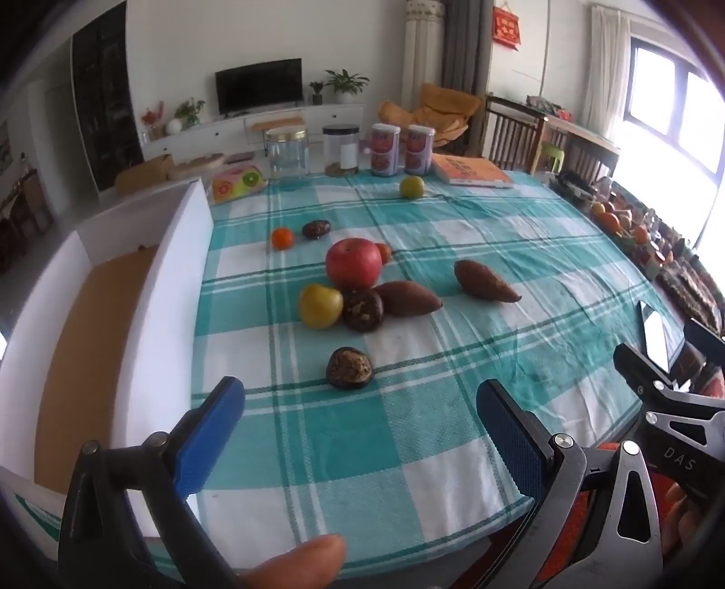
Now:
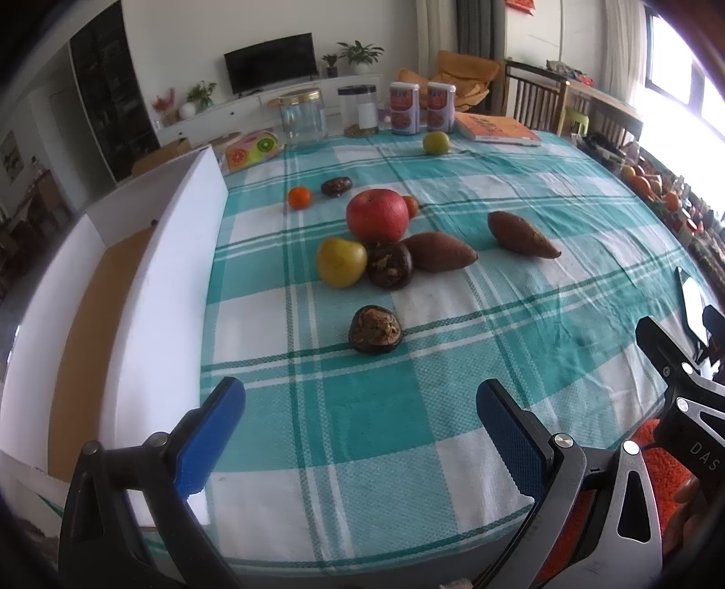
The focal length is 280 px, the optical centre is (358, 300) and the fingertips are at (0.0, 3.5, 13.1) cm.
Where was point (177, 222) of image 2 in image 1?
[170, 257]
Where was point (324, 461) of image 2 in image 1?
[306, 480]
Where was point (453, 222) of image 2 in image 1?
[422, 268]
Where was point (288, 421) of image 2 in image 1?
[274, 446]
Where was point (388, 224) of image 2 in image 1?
[362, 272]
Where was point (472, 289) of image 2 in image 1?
[437, 332]
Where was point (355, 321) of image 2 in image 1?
[332, 361]
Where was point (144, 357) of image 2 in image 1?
[139, 381]
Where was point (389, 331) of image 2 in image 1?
[362, 370]
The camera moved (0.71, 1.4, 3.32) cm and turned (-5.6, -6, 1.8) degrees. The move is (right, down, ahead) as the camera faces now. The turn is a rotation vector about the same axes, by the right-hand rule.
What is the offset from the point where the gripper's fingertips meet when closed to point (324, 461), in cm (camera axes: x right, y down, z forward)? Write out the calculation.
Same point in image 1: (306, 480)
Lens distortion: too large to triangulate
Depth ≈ 17.6 cm
Right of the camera ≈ -2.4 cm
Down from the camera ≈ 11.5 cm
From the fingertips = (right, down, depth) - fingertips = (-2.4, 11.5, 17.6) - (0.0, 3.5, 13.1) = (-2.4, 8.0, 4.5) cm
Would closing now pinch that exact spot? no
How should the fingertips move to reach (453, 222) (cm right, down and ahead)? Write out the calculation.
Same point in image 1: (422, 268)
Lens distortion: too large to triangulate
Depth ≈ 32.4 cm
Right of the camera ≈ 11.7 cm
Down from the camera ≈ -9.6 cm
From the fingertips = (right, down, depth) - fingertips = (11.7, -9.6, 32.4) - (0.0, 3.5, 13.1) = (11.7, -13.1, 19.3) cm
Would closing now pinch that exact spot? no
